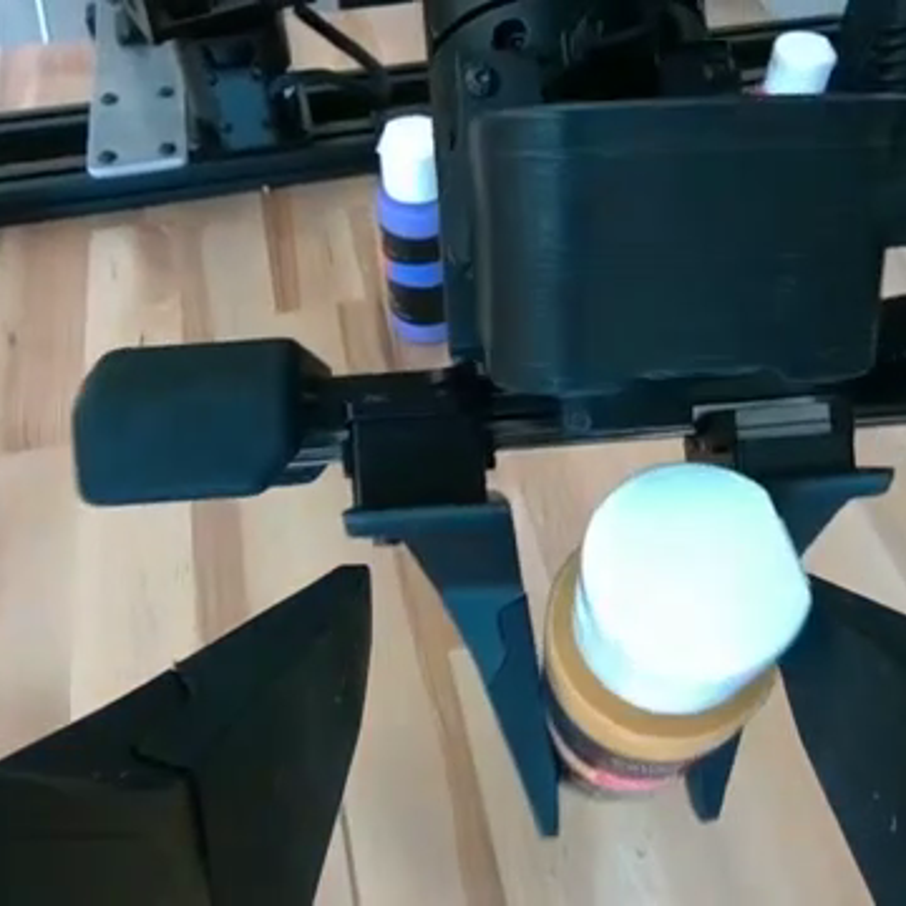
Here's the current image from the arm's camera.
If the white cap at (690, 580) should be pushed toward the bottle at (406, 197), do the fingers go on its left or right side in the camera image?
right
Is the list [the bottle at (406, 197), the white cap at (690, 580)] already sorted by image x from smallest to largest, with x growing rightward?
yes
If the picture were mirrored top-to-bottom, would the bottle at (406, 197) then sit nearer the top edge than the white cap at (690, 580)?
no
